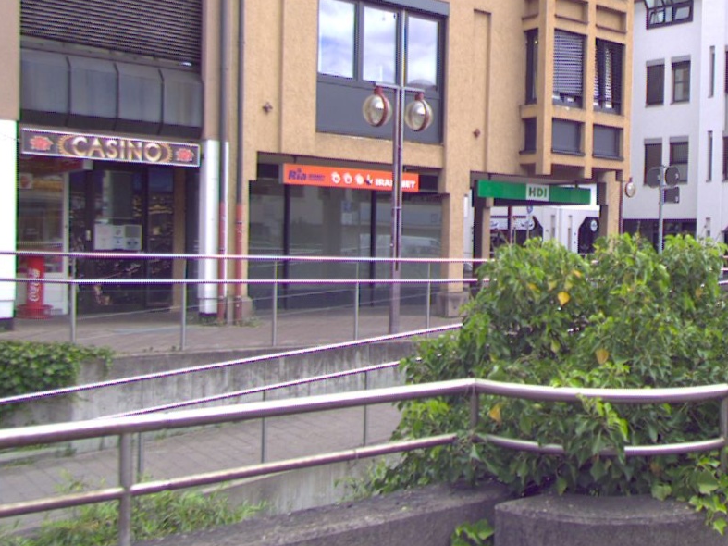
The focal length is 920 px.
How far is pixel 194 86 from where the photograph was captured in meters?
15.8

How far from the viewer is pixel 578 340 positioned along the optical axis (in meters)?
3.51

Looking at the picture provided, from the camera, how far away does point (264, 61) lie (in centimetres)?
1649

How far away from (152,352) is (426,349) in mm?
8580

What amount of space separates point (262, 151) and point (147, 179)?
2408 millimetres

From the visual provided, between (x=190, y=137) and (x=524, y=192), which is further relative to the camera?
(x=524, y=192)

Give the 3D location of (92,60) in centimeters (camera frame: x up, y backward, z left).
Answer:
(317, -1499, 412)

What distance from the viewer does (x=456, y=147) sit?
737 inches

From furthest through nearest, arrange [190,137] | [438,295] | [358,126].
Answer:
[438,295] → [358,126] → [190,137]

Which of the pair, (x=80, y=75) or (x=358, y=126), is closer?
(x=80, y=75)

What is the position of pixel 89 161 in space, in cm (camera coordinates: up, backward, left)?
(194, -1741, 485)

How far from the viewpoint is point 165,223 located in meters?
18.1

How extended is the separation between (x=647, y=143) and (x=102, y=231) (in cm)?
2763

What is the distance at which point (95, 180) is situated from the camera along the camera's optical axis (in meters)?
17.5

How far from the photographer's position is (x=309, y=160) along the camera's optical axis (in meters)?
18.9

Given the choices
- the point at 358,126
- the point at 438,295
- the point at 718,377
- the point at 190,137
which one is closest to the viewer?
the point at 718,377

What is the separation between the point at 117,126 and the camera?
602 inches

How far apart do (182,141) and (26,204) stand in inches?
173

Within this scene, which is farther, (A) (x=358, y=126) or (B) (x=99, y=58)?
(A) (x=358, y=126)

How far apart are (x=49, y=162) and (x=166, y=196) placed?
2.10 m

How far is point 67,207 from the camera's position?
680 inches

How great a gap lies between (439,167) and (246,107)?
14.6ft

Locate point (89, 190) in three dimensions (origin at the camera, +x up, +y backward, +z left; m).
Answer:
(1.45, -17.45, 4.86)
